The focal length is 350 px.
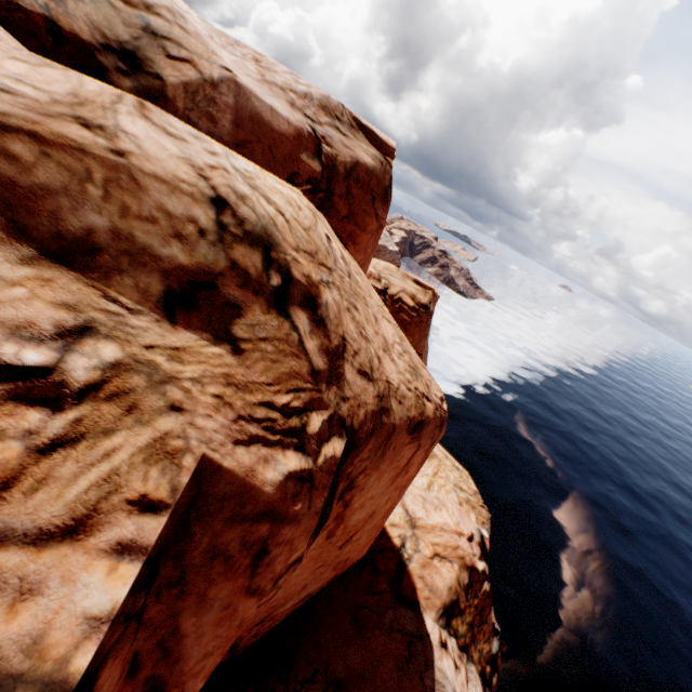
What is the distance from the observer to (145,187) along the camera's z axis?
13.6 ft

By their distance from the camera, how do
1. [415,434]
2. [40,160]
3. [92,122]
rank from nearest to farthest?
[40,160]
[92,122]
[415,434]

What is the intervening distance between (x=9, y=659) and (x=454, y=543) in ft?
52.1

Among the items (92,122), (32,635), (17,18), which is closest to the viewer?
(32,635)

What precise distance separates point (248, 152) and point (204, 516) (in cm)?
847

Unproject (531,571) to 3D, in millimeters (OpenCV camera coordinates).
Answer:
(19428, 23619, 36250)

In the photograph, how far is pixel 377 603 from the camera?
13062 millimetres

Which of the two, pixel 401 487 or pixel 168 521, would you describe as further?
pixel 401 487

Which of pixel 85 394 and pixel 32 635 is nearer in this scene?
pixel 32 635

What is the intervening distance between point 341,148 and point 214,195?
354 inches

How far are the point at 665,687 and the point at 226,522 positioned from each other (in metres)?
51.0

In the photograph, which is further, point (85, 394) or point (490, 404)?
point (490, 404)

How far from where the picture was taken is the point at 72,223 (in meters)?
3.64

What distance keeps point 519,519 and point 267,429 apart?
47.6 metres

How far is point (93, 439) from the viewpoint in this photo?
293 centimetres

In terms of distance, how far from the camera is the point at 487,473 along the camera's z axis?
46625 millimetres

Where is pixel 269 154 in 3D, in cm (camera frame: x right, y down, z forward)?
(-205, -516, 930)

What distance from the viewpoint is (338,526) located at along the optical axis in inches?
331

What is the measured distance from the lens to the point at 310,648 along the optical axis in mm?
11539

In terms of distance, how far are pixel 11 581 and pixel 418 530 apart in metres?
15.4

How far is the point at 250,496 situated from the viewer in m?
3.99

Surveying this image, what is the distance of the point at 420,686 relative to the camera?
37.8ft

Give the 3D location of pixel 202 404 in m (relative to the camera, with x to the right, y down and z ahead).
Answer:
(-1.59, 0.65, 3.84)
